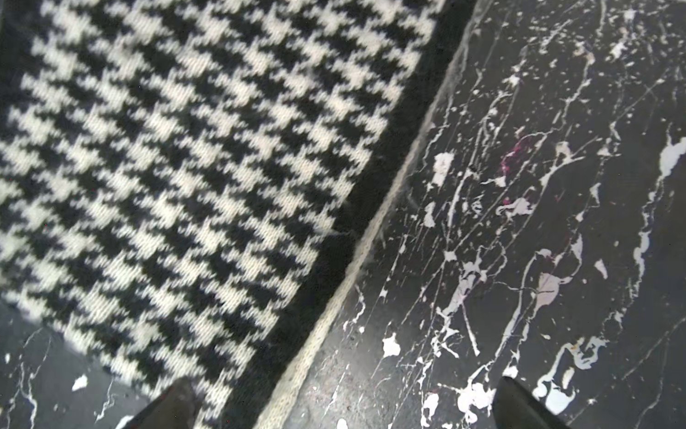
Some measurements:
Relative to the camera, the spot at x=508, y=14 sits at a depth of 19.0 centimeters.
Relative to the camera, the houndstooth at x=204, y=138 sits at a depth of 17.1 centimeters.
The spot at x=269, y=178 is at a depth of 17.3 centimeters.
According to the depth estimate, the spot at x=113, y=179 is 16.9 centimeters from the camera.
